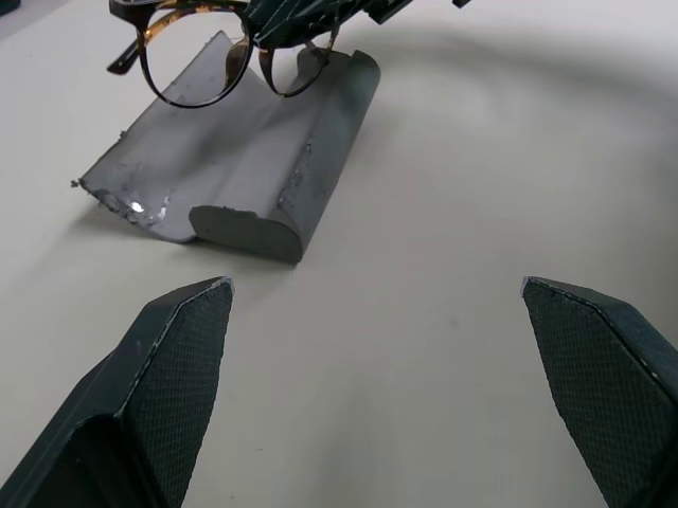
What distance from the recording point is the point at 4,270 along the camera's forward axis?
223 mm

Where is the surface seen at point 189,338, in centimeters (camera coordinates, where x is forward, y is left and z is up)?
(7.6, 2.8, -1.5)

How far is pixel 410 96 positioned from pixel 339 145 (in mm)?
85

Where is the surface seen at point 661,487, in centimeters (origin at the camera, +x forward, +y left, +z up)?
(6.1, -4.7, -3.5)

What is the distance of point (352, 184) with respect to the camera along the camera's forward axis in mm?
241

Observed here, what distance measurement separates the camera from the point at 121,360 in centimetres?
6.3

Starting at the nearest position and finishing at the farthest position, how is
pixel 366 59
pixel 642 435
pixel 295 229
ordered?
1. pixel 642 435
2. pixel 295 229
3. pixel 366 59

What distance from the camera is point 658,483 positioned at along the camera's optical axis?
60 millimetres

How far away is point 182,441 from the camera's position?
7.0 centimetres

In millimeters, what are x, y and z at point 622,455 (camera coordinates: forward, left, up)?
(66, -45, -32)

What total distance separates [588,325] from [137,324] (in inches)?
3.16

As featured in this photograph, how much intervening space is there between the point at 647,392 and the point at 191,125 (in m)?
0.26

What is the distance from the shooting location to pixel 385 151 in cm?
25.4

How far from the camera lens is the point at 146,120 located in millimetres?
250

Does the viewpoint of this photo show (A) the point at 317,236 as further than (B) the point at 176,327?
Yes

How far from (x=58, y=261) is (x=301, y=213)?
5.43 inches

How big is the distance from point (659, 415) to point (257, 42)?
0.632ft

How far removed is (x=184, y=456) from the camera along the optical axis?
0.07 m

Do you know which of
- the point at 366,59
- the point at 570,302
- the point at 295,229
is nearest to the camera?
the point at 570,302

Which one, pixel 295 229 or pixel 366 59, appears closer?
pixel 295 229

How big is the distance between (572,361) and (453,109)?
22.4 cm

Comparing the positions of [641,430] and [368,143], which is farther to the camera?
[368,143]

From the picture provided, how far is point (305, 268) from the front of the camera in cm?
21.0
